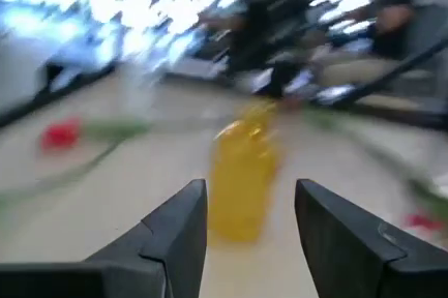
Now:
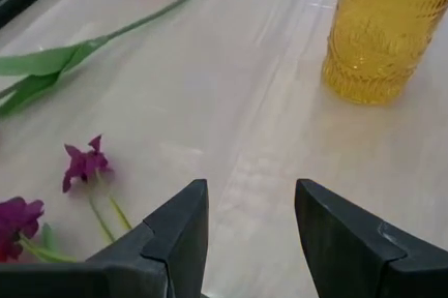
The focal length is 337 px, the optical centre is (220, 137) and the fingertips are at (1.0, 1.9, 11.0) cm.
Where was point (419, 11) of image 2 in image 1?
[260, 177]
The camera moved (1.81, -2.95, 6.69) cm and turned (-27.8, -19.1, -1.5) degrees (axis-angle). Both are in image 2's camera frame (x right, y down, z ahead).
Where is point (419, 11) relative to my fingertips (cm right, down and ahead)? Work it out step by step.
In image 1: (260, 177)
Lens distortion: small, but there's too little parallax to triangulate reliably
Estimated depth ≈ 18.5 cm
Right of the camera ≈ 11.1 cm
Down from the camera ≈ -7.0 cm
From the fingertips = (right, down, depth) − fingertips = (11.1, -7.0, 18.5) − (1.0, 1.9, 11.0) = (10.1, -8.9, 7.5) cm
Between the fingers? no
